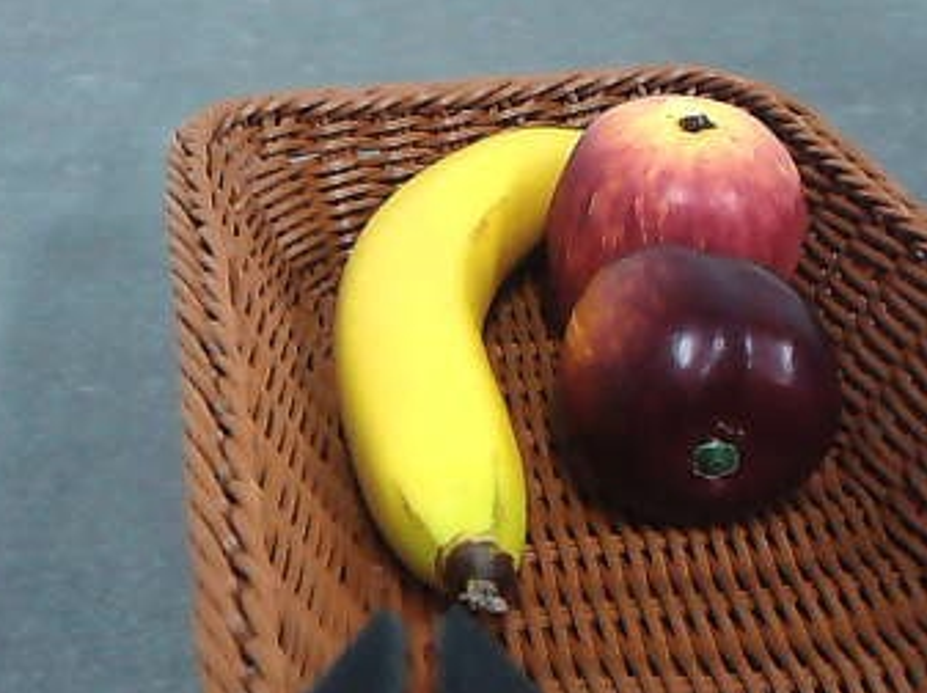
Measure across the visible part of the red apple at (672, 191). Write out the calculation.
Physical span ≈ 6.5 cm
Opposite edges: (552, 208), (798, 175)
Span in the image = √((798 − 552)² + (208 − 175)²) = 248 px
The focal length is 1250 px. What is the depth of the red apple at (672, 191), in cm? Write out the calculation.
Distance from the camera = focal length × physical span / span in the image = 1250 × 6.5 / 248 = 32.8 cm
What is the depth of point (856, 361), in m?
0.32
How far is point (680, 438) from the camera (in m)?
0.27
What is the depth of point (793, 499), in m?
0.31
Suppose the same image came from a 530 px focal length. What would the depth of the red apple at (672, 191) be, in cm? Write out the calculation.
Distance from the camera = focal length × physical span / span in the image = 530 × 6.5 / 248 = 13.9 cm
